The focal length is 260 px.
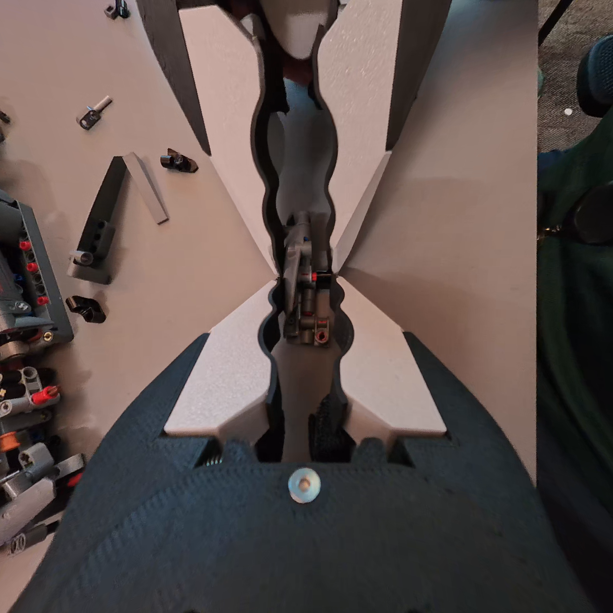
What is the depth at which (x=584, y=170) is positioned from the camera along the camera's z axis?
0.154 meters

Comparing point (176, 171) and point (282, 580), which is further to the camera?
point (176, 171)

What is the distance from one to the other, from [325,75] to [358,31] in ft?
0.045

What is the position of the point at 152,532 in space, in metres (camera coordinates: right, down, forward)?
(-0.026, 0.038, 0.043)

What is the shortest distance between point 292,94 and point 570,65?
1458 millimetres

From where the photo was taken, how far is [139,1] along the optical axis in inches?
3.19

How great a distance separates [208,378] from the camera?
0.075 m

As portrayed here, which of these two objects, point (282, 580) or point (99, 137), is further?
point (99, 137)

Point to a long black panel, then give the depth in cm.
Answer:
(99, 212), 16.3 cm

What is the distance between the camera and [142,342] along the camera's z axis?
0.159m

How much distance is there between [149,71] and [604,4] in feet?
5.765

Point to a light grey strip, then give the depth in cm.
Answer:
[146, 189], 16.6 cm

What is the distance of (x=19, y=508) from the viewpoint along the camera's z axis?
11.9 cm

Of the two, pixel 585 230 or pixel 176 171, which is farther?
pixel 176 171

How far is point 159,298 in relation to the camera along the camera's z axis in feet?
0.531

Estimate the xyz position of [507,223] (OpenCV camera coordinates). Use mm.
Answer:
(118, -49, 150)

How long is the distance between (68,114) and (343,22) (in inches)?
8.62

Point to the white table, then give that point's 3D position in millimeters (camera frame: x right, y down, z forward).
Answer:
(448, 232), at (84, -44, 153)

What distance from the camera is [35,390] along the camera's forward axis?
0.144 m

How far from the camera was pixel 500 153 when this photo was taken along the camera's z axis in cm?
15.6
